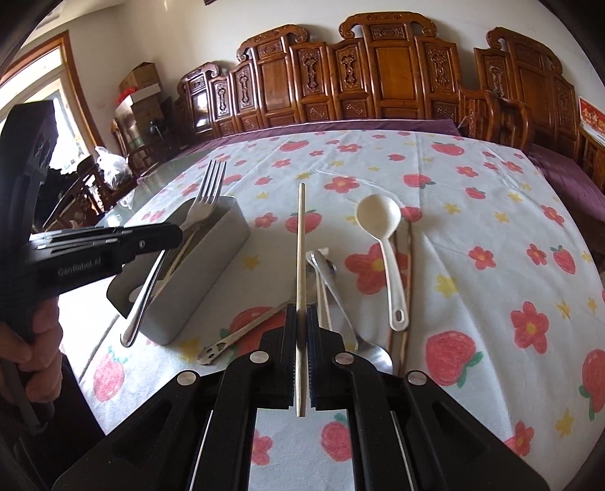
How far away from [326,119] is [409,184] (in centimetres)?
104.8

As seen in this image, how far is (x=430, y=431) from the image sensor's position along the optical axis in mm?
42

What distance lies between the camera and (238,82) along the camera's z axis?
3.978 ft

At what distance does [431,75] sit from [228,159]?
3.448ft

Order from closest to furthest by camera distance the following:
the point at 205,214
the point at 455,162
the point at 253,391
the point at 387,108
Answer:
the point at 253,391
the point at 205,214
the point at 455,162
the point at 387,108

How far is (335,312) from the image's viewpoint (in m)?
0.206

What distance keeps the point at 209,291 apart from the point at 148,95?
2123mm

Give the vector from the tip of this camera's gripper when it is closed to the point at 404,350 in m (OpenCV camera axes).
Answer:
(0.082, 0.040, 0.034)

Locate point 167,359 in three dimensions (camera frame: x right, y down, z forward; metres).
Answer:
(-0.144, 0.113, 0.202)

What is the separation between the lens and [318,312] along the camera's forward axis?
20.7cm

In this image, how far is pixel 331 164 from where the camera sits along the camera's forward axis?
16.87 inches

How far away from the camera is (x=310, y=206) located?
1.108 feet

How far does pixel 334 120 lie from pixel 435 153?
919mm

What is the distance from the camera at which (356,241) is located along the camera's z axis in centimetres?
26.4

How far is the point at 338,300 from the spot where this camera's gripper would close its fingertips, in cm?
8.6

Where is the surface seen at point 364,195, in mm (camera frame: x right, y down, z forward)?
(94, -89, 328)

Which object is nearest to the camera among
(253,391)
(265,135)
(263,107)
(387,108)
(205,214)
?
(253,391)

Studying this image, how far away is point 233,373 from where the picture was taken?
2.73 inches

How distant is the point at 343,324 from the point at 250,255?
0.150m

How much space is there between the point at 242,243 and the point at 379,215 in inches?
7.05

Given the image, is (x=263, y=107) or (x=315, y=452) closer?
(x=315, y=452)

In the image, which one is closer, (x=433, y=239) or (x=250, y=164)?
(x=433, y=239)

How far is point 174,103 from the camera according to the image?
150.1cm

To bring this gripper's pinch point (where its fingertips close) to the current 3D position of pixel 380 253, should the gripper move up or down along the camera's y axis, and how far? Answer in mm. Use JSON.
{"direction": "up", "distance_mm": 38}

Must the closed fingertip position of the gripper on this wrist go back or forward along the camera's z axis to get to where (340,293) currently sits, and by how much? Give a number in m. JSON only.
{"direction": "forward", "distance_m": 0.090}

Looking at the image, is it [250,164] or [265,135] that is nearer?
[250,164]

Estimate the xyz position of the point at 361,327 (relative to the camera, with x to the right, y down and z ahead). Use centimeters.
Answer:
(5.2, 6.2, 18.9)
